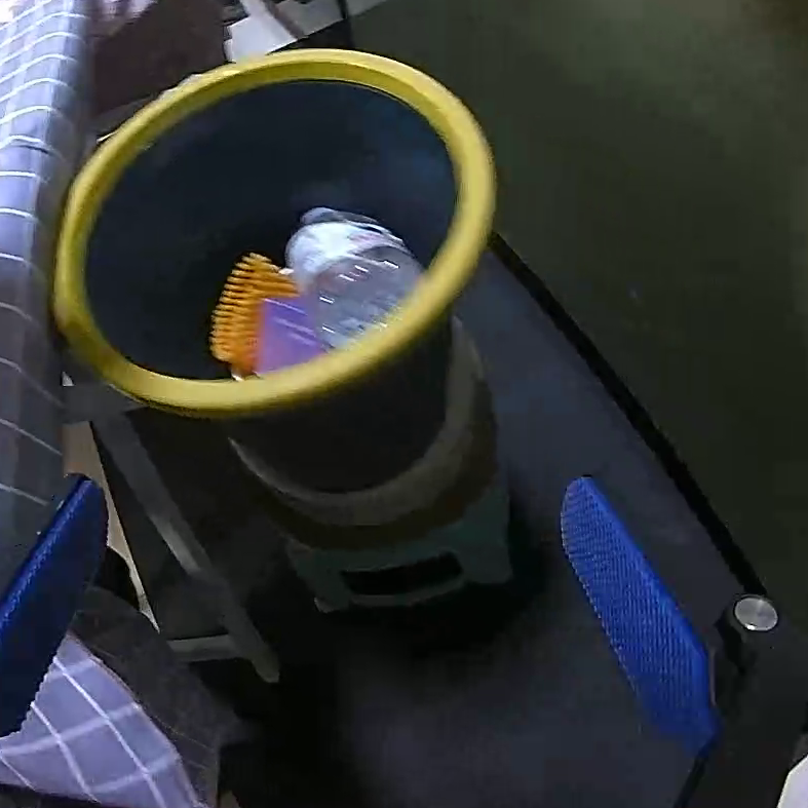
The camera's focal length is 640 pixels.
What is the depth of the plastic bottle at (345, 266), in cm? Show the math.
Physical size ~ 5.6 cm
Opposite edges: (300, 292), (398, 238)
Apparent size = sqrt((398 - 300)**2 + (292 - 238)**2) = 112 px
Depth = focal length * physical size / apparent size = 640 * 5.6 / 112 = 32.0 cm
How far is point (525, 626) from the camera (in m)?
0.728
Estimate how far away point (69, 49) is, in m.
0.363
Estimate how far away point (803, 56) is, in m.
0.275
